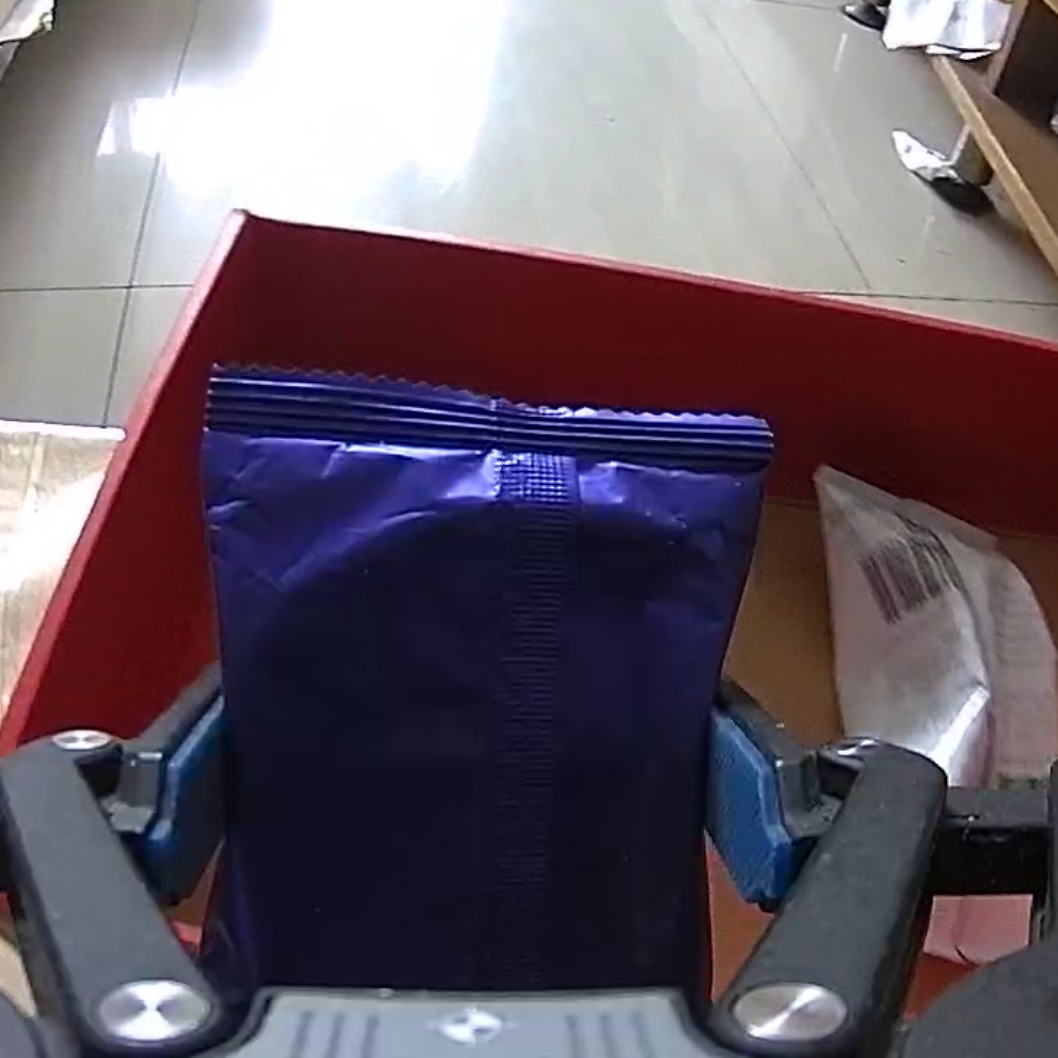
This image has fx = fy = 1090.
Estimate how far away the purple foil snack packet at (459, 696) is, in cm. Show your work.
Physical size ≈ 5.9 cm
Edges: (223, 678), (710, 717)
Apparent size = √((710 − 223)² + (717 − 678)²) = 489 px
Depth = focal length × physical size / apparent size = 1090 × 5.9 / 489 = 13.2 cm
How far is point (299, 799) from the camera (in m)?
0.12
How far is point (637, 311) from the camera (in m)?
0.27
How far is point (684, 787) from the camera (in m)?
0.13
